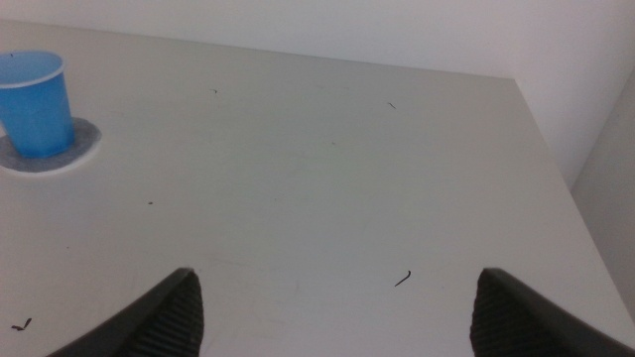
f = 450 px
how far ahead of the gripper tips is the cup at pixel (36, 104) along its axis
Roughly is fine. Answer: Around 27 cm forward.
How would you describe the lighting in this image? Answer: The lighting is dim and fairly even, giving the scene a greyish appearance.
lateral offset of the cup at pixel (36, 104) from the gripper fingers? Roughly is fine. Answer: Roughly 24 cm left for the cup at pixel (36, 104).
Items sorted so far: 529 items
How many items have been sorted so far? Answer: 529 items.
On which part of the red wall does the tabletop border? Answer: The wall is not red; it is pale and whitish.
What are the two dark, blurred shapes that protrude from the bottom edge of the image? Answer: The gripper's fingers.
